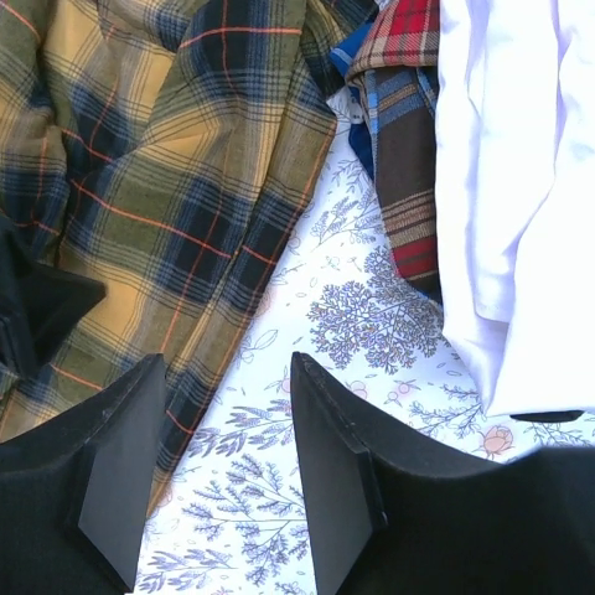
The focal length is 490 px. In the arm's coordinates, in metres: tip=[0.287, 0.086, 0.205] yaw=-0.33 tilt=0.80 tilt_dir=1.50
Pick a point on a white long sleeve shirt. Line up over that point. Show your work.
White long sleeve shirt: at (528, 186)
Going straight down, the gripper lands at: (301, 301)
Offset right in the picture ≈ 0.100 m
Offset up in the picture ≈ 0.060 m
Picture right, in the arm's axes = (cos(yaw), sin(yaw)) = (cos(-0.33), sin(-0.33)) = (0.946, -0.324)
Picture up, in the arm's axes = (-sin(yaw), cos(yaw)) = (0.324, 0.946)
Move = offset right × picture right + offset up × picture up = 0.100 × (0.946, -0.324) + 0.060 × (0.324, 0.946) = (0.114, 0.024) m
New position = tip + move = (0.287, 0.086) + (0.114, 0.024) = (0.401, 0.110) m
Length of the move = √(0.114² + 0.024²) = 0.116 m
Lined up before moving (within 0.02 m)? 0.116 ≥ 0.02, so no
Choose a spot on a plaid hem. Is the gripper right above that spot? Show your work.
Plaid hem: at (207, 299)
Going straight down, the gripper lands at: (301, 301)
Offset right in the picture ≈ -0.065 m
Offset up in the picture ≈ 0.001 m
Picture right, in the arm's axes = (cos(yaw), sin(yaw)) = (cos(-0.33), sin(-0.33)) = (0.946, -0.324)
Picture up, in the arm's axes = (-sin(yaw), cos(yaw)) = (0.324, 0.946)
Move = offset right × picture right + offset up × picture up = -0.065 × (0.946, -0.324) + 0.001 × (0.324, 0.946) = (-0.061, 0.022) m
New position = tip + move = (0.287, 0.086) + (-0.061, 0.022) = (0.226, 0.108) m
Length of the move = √((-0.061)² + 0.022²) = 0.065 m
Lined up (within 0.02 m)? 0.065 ≥ 0.02, so no
